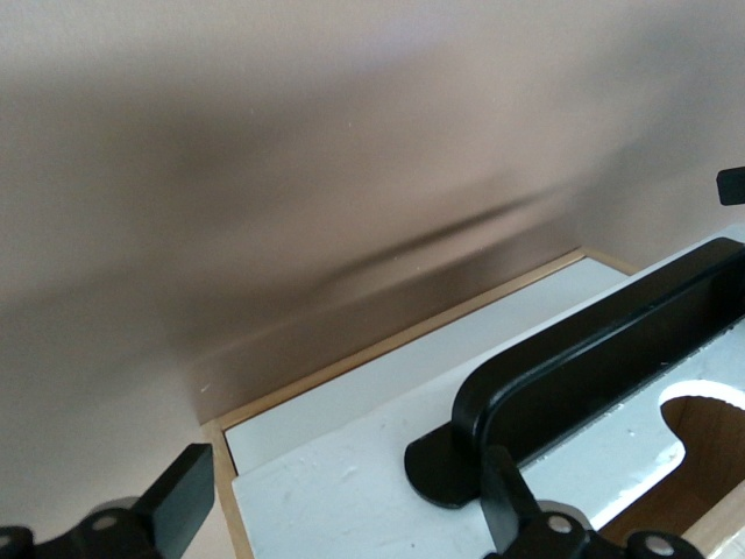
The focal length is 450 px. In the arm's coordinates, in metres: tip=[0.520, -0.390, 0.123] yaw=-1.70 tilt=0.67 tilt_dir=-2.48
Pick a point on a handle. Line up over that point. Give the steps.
Handle: pixel (582, 361)
Spot straight below the gripper: (248, 293)
Gap right in the picture: about 0.094 m
Gap up in the picture: about 0.018 m, ignoring height (the point only appears below the landing spot because of the viewpoint)
Picture right, in the arm's axes = (cos(yaw), sin(yaw)) = (cos(-1.70), sin(-1.70)) = (-0.129, -0.992)
Picture up, in the arm's axes = (-sin(yaw), cos(yaw)) = (0.992, -0.129)
Move = gap right * picture right + gap up * picture up = 0.094 * (-0.129, -0.992) + 0.018 * (0.992, -0.129) = (0.006, -0.096) m
New position = tip + move = (0.520, -0.390) + (0.006, -0.096) = (0.526, -0.486) m
Length of the move = sqrt(0.006^2 + (-0.096)^2) = 0.096 m
Lined up to begin with (within 0.02 m)? 0.096 >= 0.02, so no
